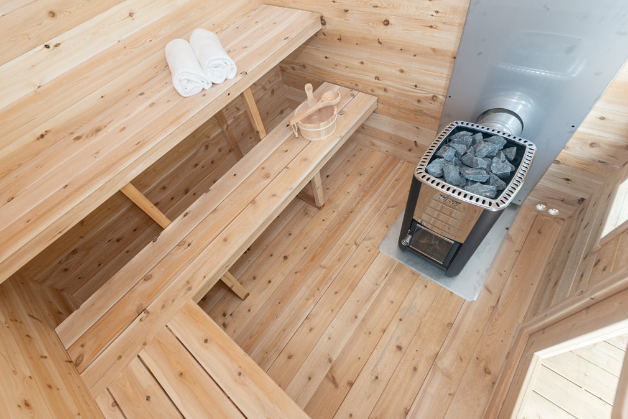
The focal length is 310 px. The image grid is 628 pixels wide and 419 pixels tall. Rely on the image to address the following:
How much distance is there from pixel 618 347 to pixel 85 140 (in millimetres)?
2095

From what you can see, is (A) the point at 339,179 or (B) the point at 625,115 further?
(A) the point at 339,179

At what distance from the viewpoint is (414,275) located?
175cm

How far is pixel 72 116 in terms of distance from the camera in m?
1.35

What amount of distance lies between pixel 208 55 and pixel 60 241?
1.29 m

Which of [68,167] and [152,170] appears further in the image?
[152,170]

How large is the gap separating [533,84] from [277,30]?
128cm

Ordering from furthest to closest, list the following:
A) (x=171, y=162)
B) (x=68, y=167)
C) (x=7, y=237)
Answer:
(x=171, y=162), (x=68, y=167), (x=7, y=237)

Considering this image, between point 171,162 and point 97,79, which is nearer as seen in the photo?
point 97,79

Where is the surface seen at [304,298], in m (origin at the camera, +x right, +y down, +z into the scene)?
(-0.06, 0.49, 1.75)

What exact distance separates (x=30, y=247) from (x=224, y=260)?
0.67 metres

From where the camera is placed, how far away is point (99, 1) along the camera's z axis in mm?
1277

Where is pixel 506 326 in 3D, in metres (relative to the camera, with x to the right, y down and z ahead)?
(0.91, 0.55, 1.54)

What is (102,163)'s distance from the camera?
1232 millimetres

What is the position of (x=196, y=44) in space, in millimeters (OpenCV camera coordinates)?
(-589, -823, 1517)

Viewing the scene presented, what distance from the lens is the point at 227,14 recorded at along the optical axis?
1.78m

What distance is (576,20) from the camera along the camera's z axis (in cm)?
107

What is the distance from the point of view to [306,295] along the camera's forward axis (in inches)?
69.1

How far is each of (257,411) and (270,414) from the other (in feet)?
0.15

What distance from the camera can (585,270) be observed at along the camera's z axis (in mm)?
1191

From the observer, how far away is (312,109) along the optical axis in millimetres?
1655

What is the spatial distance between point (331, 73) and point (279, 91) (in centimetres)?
71

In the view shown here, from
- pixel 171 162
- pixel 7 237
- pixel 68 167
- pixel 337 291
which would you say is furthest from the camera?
pixel 171 162
